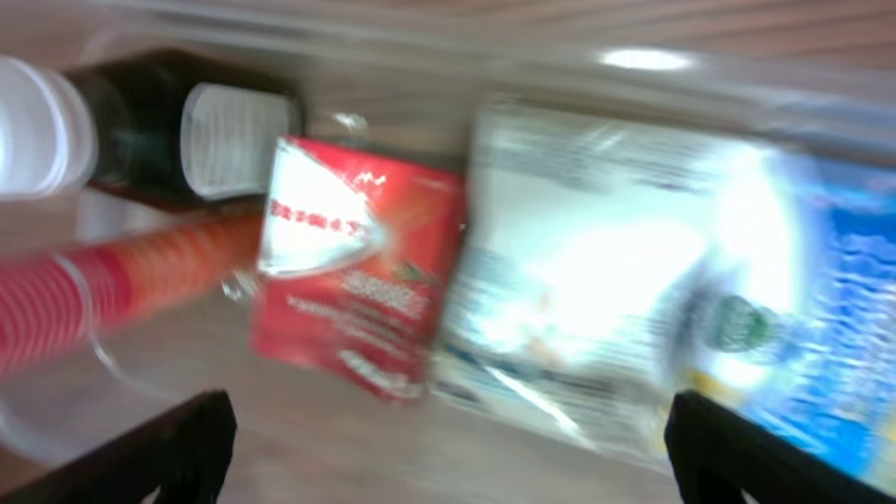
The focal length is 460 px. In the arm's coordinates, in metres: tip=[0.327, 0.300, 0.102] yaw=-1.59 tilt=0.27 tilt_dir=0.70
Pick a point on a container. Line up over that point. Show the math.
Container: at (396, 72)
Spot straight below the gripper: (476, 318)
Gap right in the picture: about -0.040 m
Gap up in the picture: about 0.084 m
Picture right, in the arm's axes = (cos(yaw), sin(yaw)) = (cos(-1.59), sin(-1.59)) = (-0.019, -1.000)
Picture up, in the arm's axes = (-sin(yaw), cos(yaw)) = (1.000, -0.019)
Move = gap right * picture right + gap up * picture up = -0.040 * (-0.019, -1.000) + 0.084 * (1.000, -0.019) = (0.085, 0.038) m
Target = tip + move = (0.327, 0.300) + (0.085, 0.038) = (0.412, 0.338) m
Distance to move = sqrt(0.085^2 + 0.038^2) = 0.093 m
Lined up before moving (within 0.02 m)? 0.093 >= 0.02, so no
